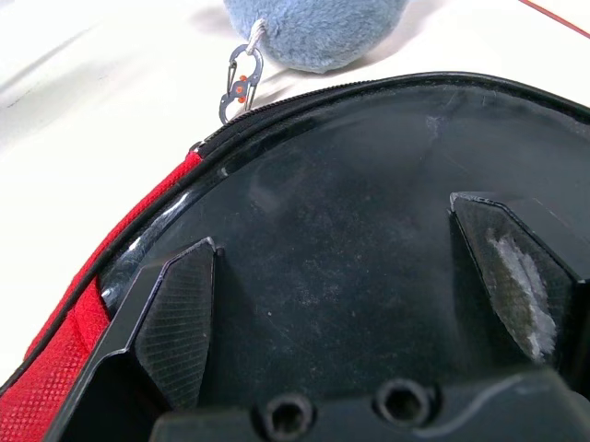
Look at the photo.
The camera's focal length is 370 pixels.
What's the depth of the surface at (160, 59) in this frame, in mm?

180 millimeters

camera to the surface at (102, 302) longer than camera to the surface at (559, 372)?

yes

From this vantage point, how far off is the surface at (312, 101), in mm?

124 millimeters

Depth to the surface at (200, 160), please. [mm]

116 millimeters

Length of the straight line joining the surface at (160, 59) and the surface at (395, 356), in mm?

172 millimeters

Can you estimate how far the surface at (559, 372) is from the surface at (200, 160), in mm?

104 millimeters

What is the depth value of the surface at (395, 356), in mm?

86 millimeters

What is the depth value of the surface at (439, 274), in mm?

95 millimeters

